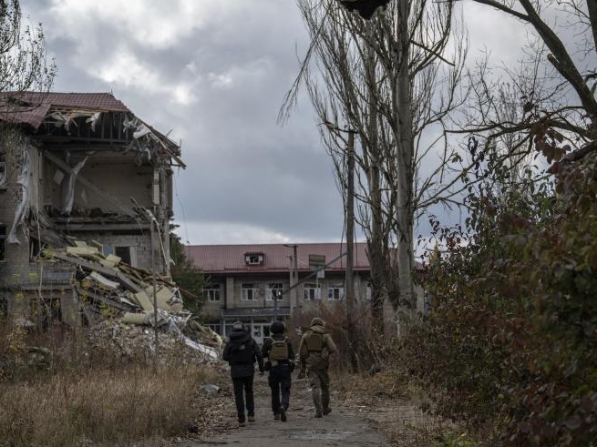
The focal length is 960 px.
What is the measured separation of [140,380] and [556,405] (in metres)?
12.5

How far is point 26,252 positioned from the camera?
38413 mm

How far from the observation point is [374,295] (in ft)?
90.4

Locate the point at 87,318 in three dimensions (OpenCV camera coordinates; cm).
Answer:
(-677, 305, 3052)

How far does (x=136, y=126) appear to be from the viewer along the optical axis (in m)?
40.0

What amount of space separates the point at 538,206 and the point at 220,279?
2722 inches

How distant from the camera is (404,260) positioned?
22.0 m

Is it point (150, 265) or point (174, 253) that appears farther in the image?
point (174, 253)

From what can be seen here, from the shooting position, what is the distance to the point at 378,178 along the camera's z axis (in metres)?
29.0

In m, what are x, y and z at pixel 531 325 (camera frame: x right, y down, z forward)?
(1.17, 0.51, 4.87)

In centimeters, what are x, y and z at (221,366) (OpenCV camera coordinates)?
(-263, 492, 3278)

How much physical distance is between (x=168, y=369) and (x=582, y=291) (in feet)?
55.8

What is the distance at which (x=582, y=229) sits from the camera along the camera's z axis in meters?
4.08

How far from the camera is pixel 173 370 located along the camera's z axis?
782 inches

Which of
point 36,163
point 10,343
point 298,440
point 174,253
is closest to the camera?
point 298,440

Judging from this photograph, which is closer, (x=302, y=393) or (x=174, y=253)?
(x=302, y=393)

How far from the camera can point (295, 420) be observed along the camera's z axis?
17.4 m

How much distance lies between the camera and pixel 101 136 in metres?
40.6

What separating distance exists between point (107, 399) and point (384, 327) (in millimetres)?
13166

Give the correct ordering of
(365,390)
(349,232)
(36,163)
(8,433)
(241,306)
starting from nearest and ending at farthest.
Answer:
(8,433) → (365,390) → (349,232) → (36,163) → (241,306)

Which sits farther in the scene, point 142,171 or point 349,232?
point 142,171

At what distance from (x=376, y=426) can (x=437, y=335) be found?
5687 millimetres

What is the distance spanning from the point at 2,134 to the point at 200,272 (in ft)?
146
